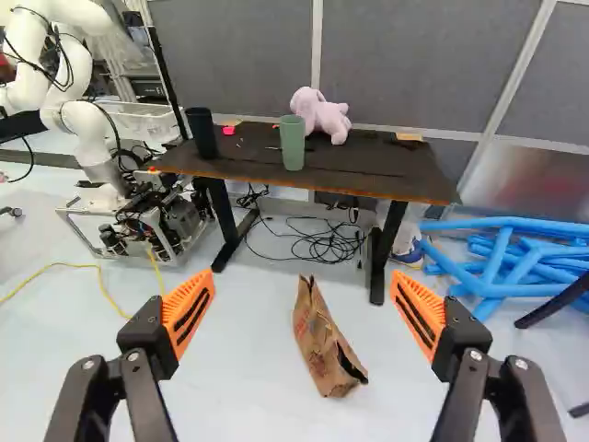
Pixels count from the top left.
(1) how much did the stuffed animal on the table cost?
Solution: can't tell from the photo
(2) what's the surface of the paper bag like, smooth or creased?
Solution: creased and crumpled
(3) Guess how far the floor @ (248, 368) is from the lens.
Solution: About 88.7 cm.
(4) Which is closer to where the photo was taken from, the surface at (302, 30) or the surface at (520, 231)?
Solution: Closer: the surface at (302, 30)
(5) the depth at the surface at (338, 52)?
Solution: The surface at (338, 52) sits about 98.9 cm away.
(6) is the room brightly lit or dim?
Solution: it's brightly lit, with a pale floor that looks nearly white.
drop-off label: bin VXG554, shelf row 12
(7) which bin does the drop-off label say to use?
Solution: the label says to use bin VXG554.
